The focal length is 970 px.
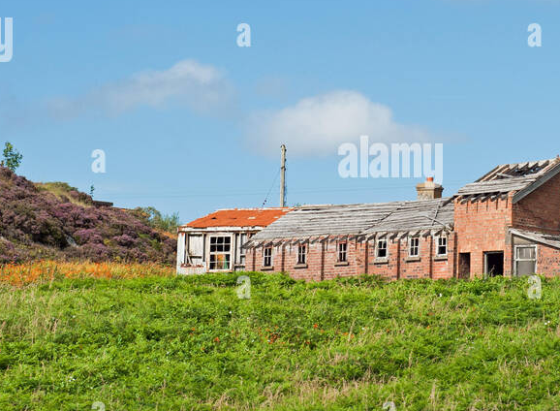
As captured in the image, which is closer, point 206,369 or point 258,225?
point 206,369

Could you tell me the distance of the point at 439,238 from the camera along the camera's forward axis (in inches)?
1828

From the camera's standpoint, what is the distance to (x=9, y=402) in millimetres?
19241

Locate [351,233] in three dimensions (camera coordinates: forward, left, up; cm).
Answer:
(5078, -373, -144)

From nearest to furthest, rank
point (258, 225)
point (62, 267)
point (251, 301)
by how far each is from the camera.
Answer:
1. point (251, 301)
2. point (62, 267)
3. point (258, 225)

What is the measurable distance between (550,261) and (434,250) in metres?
7.22

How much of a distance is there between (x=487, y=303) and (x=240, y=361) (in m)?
8.17

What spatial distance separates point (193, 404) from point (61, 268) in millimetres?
23402

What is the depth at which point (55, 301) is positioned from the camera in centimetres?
2879

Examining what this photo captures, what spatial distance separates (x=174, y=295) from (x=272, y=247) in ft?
76.3

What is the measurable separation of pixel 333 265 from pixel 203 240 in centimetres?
1029

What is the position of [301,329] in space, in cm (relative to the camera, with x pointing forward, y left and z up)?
(2512, -57, -318)

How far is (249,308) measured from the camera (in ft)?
90.4

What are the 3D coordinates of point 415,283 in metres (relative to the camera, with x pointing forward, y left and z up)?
(32.16, -4.50, -2.60)

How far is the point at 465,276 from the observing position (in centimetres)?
4514

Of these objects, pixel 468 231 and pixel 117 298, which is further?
pixel 468 231

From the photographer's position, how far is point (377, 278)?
3585 cm

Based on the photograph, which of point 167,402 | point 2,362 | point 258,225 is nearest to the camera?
point 167,402

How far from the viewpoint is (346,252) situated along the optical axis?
50.7m

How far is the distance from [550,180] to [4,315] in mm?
27522

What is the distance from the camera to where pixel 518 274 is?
4204 cm

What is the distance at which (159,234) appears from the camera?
214 feet

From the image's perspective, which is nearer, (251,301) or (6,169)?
(251,301)
